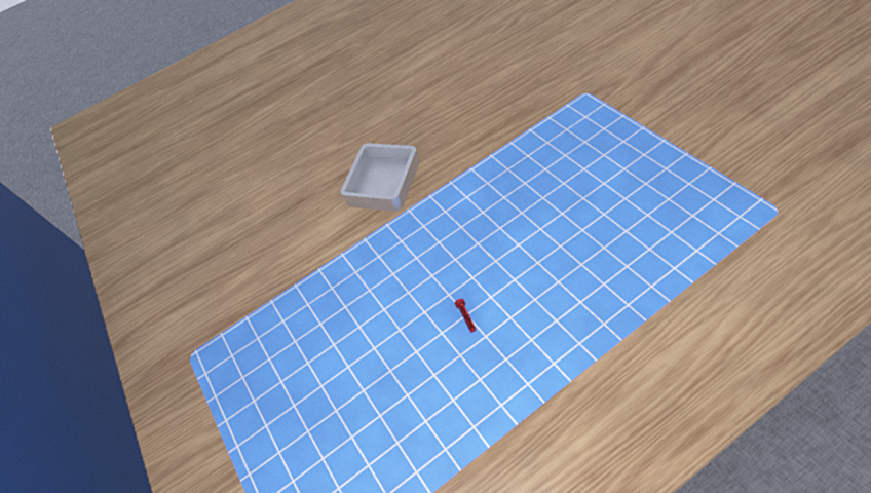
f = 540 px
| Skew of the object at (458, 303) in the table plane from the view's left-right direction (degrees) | 69° |
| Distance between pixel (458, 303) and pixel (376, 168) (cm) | 26.0 centimetres |
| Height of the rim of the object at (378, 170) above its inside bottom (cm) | 1.9 centimetres |
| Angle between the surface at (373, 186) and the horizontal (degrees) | 0° |
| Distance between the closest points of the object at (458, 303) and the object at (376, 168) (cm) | 16.9 centimetres |
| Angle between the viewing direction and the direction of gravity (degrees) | 37° |
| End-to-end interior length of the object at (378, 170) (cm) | 8.6 centimetres |
